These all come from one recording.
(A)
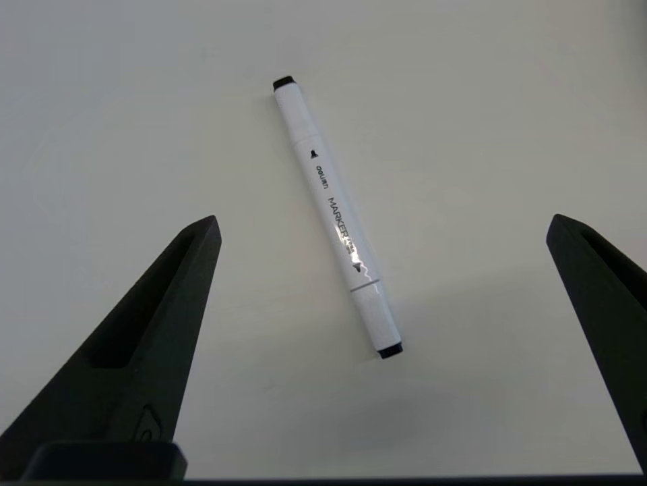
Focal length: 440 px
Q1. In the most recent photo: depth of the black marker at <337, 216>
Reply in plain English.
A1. The distance between the lens and the black marker at <337, 216> is 0.217 m.

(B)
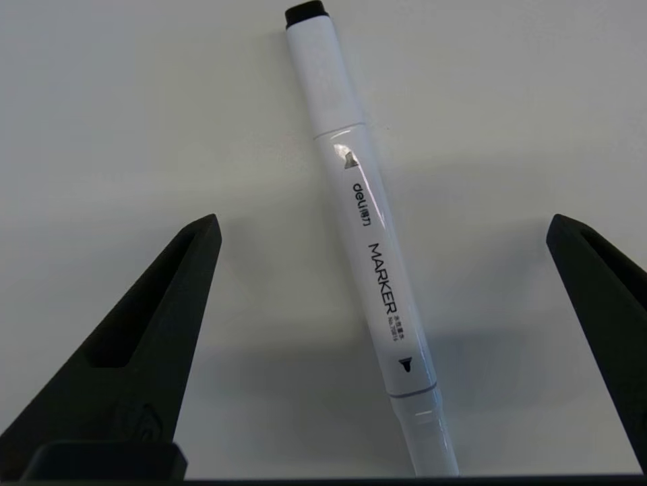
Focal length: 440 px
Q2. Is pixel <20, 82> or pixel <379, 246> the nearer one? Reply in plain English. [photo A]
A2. In the depth comparison of pixel <20, 82> and pixel <379, 246>, the closer one is pixel <379, 246>.

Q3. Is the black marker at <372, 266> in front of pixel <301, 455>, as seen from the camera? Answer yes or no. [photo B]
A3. Yes.

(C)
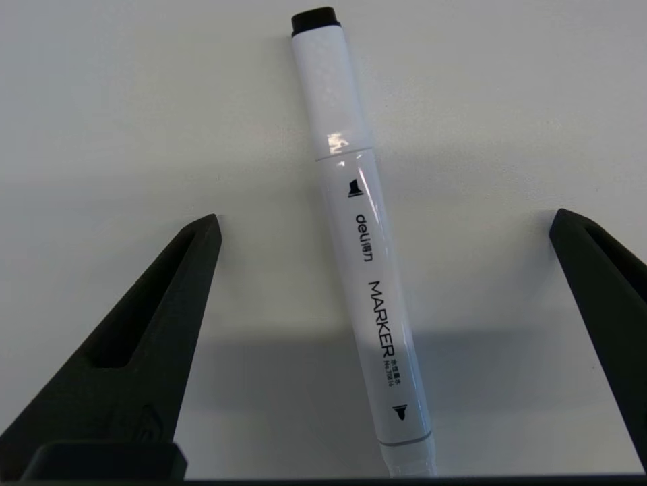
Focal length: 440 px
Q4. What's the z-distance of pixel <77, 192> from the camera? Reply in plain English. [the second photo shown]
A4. The z-distance from the camera to pixel <77, 192> is 0.150 m.

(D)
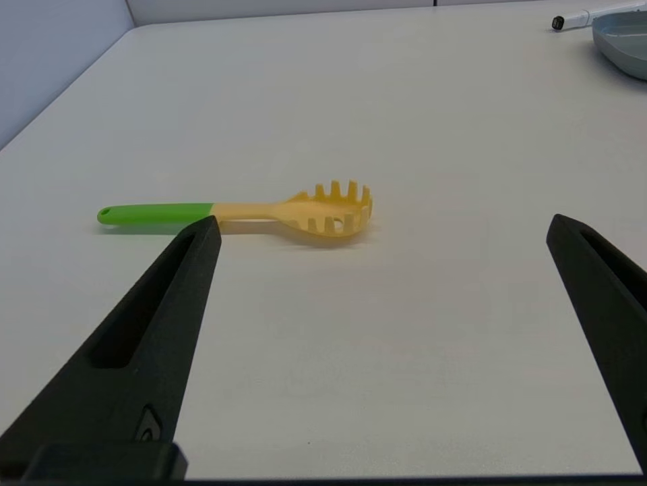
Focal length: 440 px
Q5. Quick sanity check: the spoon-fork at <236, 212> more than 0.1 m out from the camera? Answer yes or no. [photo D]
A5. Yes.

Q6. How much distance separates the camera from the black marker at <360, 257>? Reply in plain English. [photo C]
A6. The z-distance from the camera to the black marker at <360, 257> is 0.113 m.

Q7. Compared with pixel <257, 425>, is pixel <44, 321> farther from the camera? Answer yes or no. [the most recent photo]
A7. Yes.

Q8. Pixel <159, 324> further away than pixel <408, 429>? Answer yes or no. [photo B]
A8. No.

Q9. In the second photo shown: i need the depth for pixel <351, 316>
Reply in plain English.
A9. The distance from the camera to pixel <351, 316> is 0.143 m.

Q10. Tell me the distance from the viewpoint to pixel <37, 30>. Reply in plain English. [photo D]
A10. The depth of pixel <37, 30> is 0.433 m.

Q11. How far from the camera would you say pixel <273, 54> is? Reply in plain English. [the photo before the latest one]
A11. The camera is separated from pixel <273, 54> by 0.124 m.

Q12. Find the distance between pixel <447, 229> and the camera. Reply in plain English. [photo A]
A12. The z-distance from the camera to pixel <447, 229> is 0.225 m.

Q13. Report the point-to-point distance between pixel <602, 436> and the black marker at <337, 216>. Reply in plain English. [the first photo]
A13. A string stretched from pixel <602, 436> to the black marker at <337, 216> would measure 0.172 m.

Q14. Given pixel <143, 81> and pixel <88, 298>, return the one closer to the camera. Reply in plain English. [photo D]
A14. Comparing pixel <143, 81> with pixel <88, 298>, the nearer to the camera is pixel <88, 298>.

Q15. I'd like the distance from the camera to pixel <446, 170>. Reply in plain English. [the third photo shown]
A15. Pixel <446, 170> appears at a camera distance of 0.123 m.

